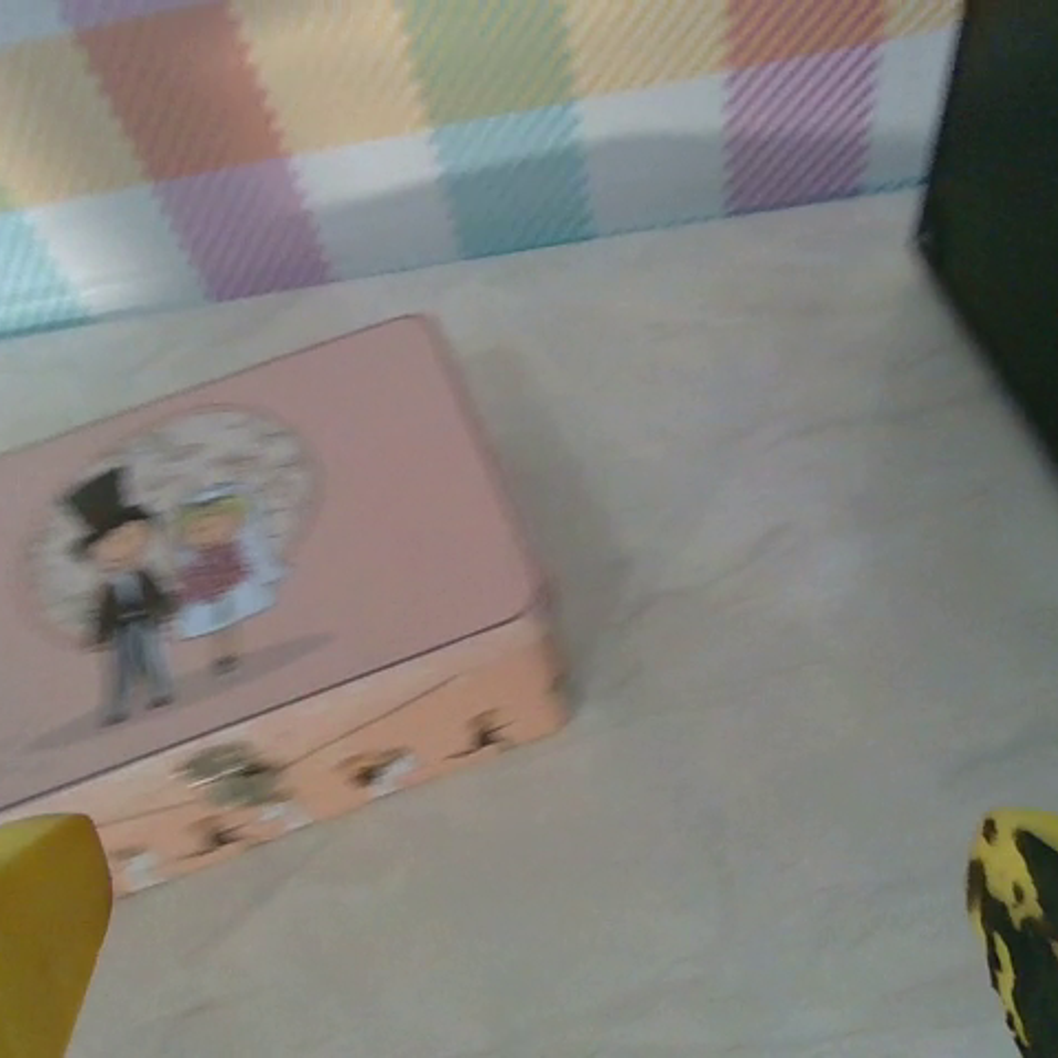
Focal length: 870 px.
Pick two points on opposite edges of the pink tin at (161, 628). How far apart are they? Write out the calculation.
True size ~ 18.8 cm
Edge pixels: (92, 426), (238, 849)
Apparent size = sqrt((238 - 92)**2 + (849 - 426)**2) = 447 px
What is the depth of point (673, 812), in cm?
31.6
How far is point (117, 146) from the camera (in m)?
0.51
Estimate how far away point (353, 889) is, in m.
0.32
